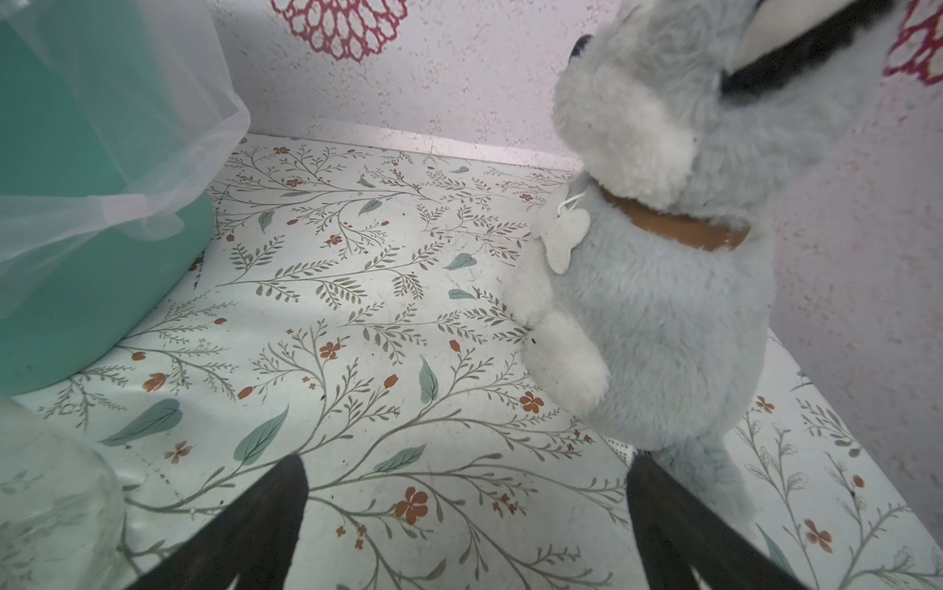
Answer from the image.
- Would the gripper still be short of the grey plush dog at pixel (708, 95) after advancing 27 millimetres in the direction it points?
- yes
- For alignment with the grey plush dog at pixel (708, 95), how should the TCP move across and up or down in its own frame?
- Move the gripper 3.1 inches right and 3.6 inches up.
